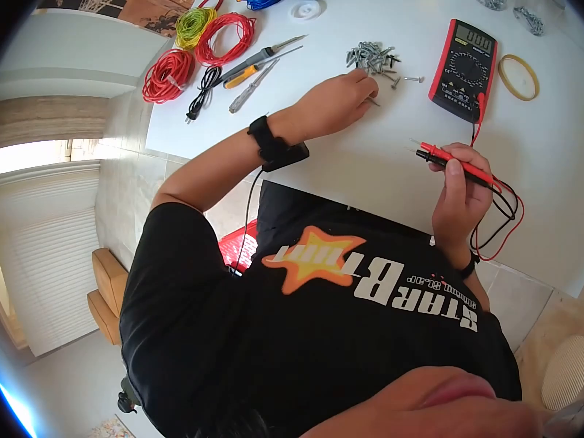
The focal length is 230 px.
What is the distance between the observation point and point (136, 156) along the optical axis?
204.1 cm

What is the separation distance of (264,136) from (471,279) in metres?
0.36

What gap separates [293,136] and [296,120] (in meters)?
0.02

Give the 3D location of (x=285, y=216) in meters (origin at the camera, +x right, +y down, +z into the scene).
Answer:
(-0.015, -0.005, 0.505)

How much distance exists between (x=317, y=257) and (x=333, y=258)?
0.052 ft

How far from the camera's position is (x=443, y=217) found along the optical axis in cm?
20.6

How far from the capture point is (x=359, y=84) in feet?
0.80

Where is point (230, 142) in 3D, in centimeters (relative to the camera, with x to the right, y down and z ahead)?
(-8.2, -9.9, 27.5)

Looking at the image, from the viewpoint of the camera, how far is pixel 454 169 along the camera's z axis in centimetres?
17.7

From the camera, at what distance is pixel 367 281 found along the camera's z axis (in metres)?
0.20

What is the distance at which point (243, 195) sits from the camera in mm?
1278

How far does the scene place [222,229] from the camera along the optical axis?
4.856 feet

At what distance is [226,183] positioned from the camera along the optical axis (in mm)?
296

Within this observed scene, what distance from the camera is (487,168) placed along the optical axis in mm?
162

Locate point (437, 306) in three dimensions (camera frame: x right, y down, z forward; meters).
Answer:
(0.139, 0.084, 0.171)
